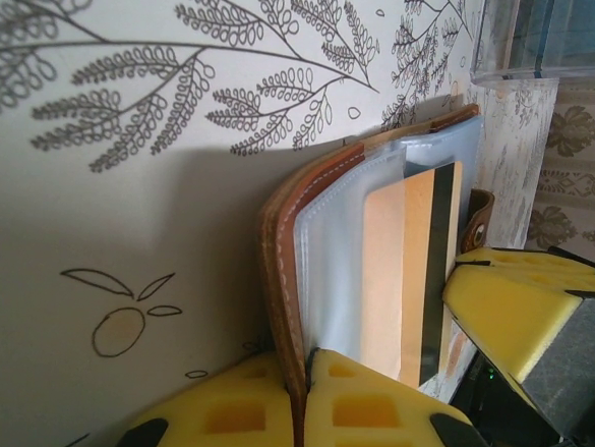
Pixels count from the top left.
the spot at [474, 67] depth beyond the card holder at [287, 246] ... 11.3 centimetres
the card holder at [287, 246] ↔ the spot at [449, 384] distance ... 28.8 centimetres
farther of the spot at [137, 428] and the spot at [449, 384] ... the spot at [449, 384]
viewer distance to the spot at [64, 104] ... 4.7 centimetres
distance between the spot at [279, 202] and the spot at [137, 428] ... 4.3 centimetres
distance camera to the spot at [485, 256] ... 16.0 centimetres
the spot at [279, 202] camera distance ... 7.4 centimetres
